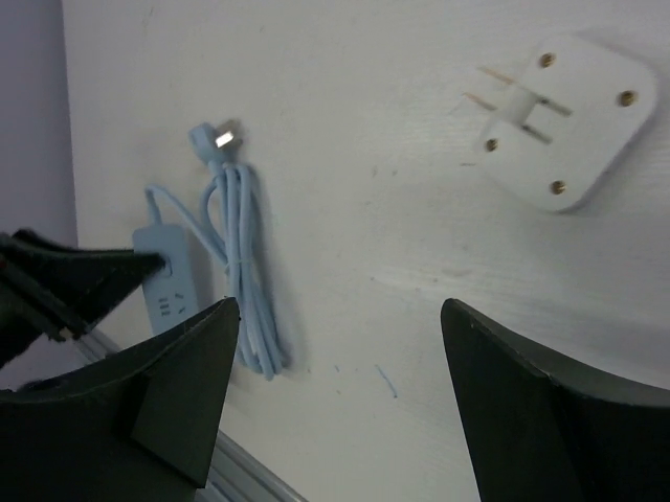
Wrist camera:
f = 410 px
Q1. Does point [381, 389] lie beyond 0.5 metres of the camera? (Y/N)
A1. N

Q2. What distance separates point [381, 296] from the camera?
A2. about 0.262 metres

Q3. How far apart are point [501, 456] and point [21, 47] in real space, point to point?
A3. about 0.847 metres

Q4. Distance of point [179, 80] from camera < 0.5 metres? (Y/N)
A4. Y

Q5. How far is point [567, 363] from point [381, 296]?
A5. about 0.178 metres

Q6. Along the optical axis, what's the offset from point [501, 456] to point [635, 17]?
A6. about 0.068 metres

Q7. depth from camera for point [567, 363]
A7. about 0.086 metres

Q8. what depth is point [21, 47] at
A8. about 0.633 metres

